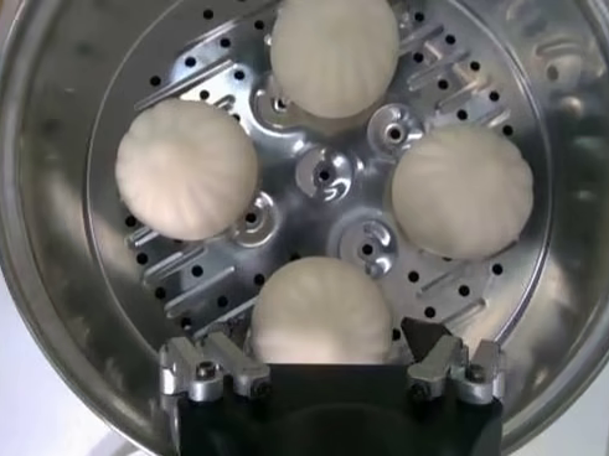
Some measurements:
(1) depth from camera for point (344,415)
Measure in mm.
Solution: It's 136 millimetres away.
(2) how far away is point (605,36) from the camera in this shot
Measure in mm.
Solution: It's roughly 184 millimetres from the lens.
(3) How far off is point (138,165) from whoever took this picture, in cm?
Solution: It's about 22.0 centimetres away.
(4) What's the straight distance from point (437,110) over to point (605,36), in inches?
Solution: Around 3.4 inches.
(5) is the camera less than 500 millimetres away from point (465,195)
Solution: yes
